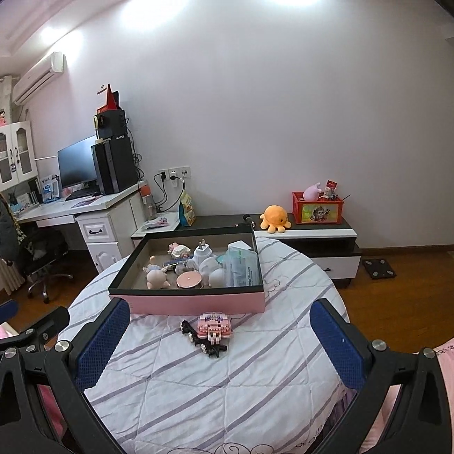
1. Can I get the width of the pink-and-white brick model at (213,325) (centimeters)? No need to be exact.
5 cm
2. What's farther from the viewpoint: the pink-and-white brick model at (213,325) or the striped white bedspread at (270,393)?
the pink-and-white brick model
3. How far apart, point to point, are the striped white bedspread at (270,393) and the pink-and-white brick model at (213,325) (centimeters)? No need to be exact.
13 cm
